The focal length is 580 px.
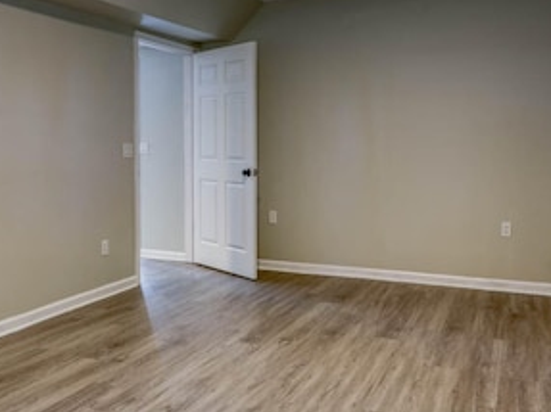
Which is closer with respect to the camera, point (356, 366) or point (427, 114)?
point (356, 366)

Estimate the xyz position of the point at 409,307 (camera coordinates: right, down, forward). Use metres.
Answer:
(0.94, 0.70, 4.19)

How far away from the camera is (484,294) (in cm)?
453

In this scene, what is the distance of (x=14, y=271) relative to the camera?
3615 millimetres

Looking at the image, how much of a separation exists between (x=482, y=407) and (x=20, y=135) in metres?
2.99

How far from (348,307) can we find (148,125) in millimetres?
2738

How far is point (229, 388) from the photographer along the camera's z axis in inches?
113

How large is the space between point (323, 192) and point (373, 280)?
863mm

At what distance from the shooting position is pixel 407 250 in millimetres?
4875

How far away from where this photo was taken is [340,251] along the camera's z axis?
5.15 metres

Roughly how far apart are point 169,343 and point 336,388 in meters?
1.07

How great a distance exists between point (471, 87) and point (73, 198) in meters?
3.13

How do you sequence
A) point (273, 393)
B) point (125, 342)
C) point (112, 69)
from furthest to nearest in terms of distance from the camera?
1. point (112, 69)
2. point (125, 342)
3. point (273, 393)

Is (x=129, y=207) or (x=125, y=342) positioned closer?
(x=125, y=342)

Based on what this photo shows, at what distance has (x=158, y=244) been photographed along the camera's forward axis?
5780 mm

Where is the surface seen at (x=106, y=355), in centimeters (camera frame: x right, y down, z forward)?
(-93, 81, 325)

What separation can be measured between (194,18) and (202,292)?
2152mm

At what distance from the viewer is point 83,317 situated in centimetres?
391

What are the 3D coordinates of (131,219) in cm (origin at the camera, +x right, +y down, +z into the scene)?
(-115, 9, 462)

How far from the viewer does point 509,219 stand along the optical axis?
14.9 ft

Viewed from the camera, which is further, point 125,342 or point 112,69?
point 112,69

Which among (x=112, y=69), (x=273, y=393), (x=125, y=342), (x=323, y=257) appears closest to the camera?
(x=273, y=393)

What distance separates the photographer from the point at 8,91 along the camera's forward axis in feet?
11.4
